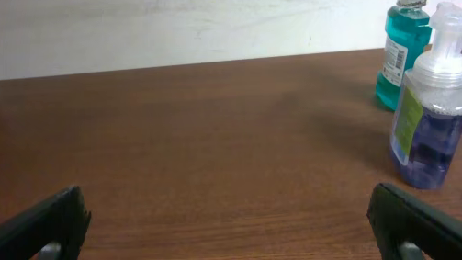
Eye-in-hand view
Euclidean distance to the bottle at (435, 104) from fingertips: 9.8 in
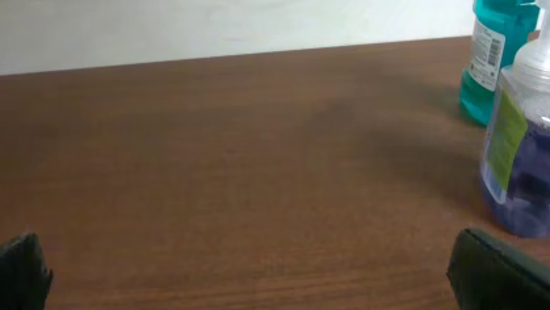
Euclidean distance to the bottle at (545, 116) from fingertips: 9.8 in
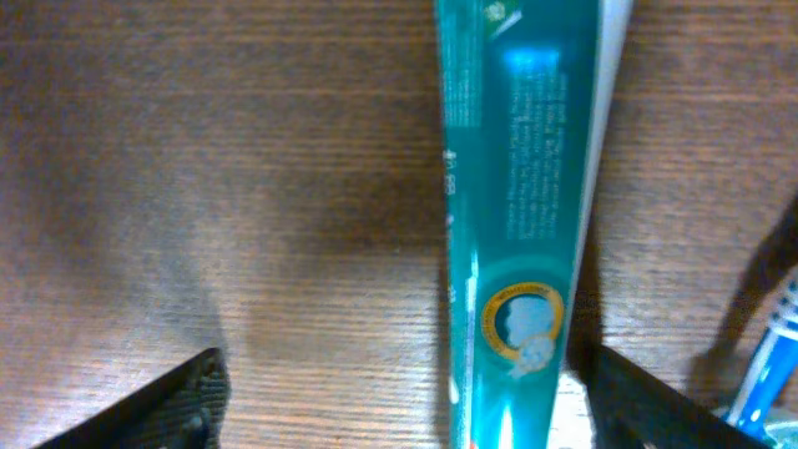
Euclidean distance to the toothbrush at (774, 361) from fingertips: 3.1 in
